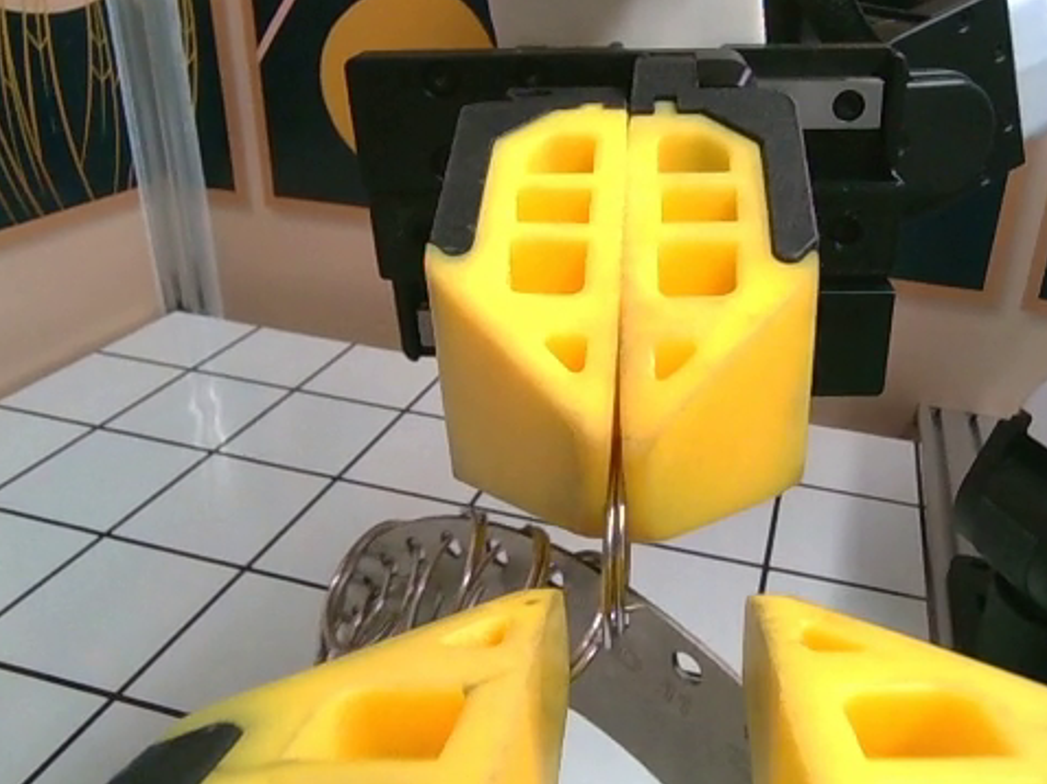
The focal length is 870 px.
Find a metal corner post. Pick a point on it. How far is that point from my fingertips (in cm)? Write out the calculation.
Where the fingertips would meet: pixel (655, 635), depth ≈ 9.4 cm
Metal corner post: pixel (171, 233), depth ≈ 85.3 cm
Ahead = object depth - fingertip depth = 85.3 - 9.4 = 75.9 cm
Right of the fingertips ≈ -46.7 cm
Down from the fingertips ≈ -12.0 cm
Total distance = √(ahead² + right² + down²) = √(75.9² + (-46.7)² + (-12.0)²) = 89.9 cm
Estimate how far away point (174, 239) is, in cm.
85.6
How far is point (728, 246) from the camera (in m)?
0.112
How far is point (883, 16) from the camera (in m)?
0.265
